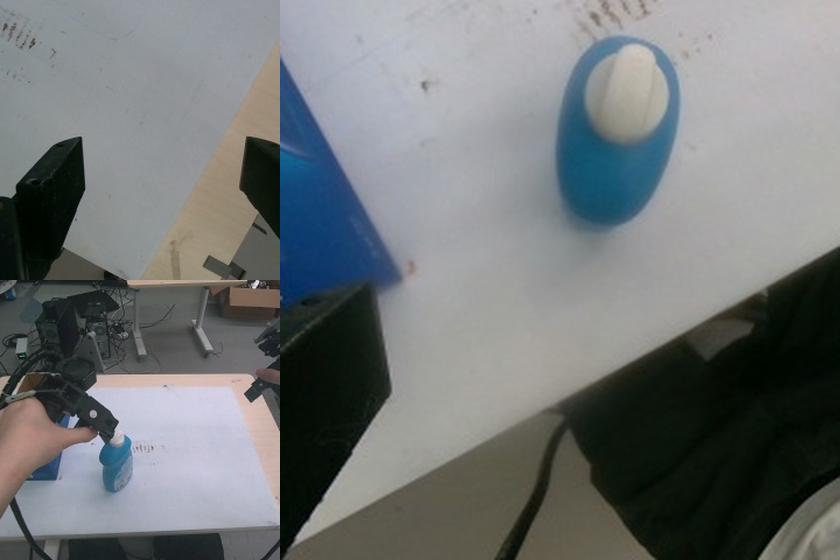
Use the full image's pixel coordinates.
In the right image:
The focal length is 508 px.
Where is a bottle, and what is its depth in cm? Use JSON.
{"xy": [617, 129], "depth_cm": 19.8}
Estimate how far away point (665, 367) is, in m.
0.543
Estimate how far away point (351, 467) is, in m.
0.395
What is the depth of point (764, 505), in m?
0.463
